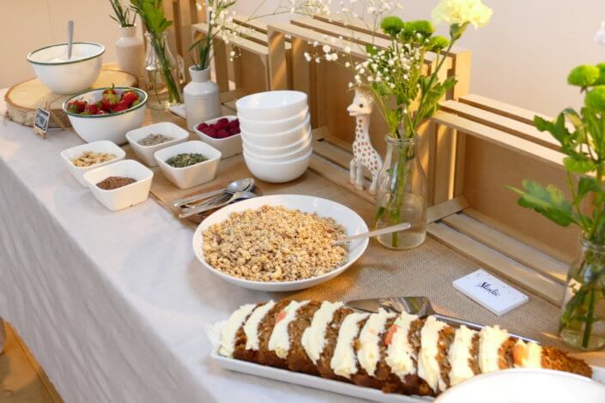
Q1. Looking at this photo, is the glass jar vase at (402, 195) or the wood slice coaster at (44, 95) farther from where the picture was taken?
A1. wood slice coaster

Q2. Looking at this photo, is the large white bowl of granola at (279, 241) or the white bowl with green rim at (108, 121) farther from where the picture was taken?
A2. white bowl with green rim

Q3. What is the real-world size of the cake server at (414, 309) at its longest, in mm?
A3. 280

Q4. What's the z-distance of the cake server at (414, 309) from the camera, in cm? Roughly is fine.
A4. 144

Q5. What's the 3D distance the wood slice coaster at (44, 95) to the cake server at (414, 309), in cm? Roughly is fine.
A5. 119

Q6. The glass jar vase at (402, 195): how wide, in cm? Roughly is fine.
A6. 8

